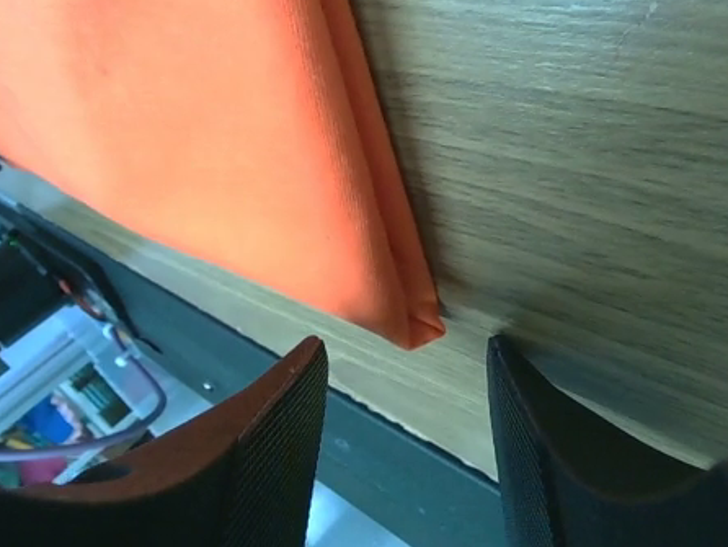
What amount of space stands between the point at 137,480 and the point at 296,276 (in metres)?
0.087

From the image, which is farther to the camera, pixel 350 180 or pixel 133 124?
pixel 133 124

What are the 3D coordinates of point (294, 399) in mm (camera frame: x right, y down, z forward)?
(-12, 22, 115)

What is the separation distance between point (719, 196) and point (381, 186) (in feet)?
0.198

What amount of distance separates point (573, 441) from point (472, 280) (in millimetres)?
57

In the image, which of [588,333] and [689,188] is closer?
[689,188]

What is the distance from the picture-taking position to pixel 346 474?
1.123ft

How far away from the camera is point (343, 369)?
23.3 centimetres

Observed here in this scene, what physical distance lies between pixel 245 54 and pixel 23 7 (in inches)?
3.25

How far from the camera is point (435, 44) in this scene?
9.9 cm

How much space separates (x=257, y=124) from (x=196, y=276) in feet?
0.572

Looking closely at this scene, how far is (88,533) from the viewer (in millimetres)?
51

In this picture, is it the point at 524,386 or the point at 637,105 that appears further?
the point at 524,386

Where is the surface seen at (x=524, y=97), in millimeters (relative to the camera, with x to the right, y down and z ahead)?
(24, -26, 93)

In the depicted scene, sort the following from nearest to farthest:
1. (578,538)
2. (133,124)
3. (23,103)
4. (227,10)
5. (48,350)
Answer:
(578,538) → (227,10) → (133,124) → (23,103) → (48,350)

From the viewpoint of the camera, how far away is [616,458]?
75 millimetres

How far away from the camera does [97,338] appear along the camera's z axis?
0.714 metres

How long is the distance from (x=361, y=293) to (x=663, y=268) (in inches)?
2.48

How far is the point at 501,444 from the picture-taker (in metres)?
0.122

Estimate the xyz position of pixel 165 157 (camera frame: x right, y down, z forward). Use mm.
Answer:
(-47, -28, 158)

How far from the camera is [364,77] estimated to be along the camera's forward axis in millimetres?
110

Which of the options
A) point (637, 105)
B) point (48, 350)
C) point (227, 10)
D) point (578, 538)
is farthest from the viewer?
point (48, 350)

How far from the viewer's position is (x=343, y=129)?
0.110 metres
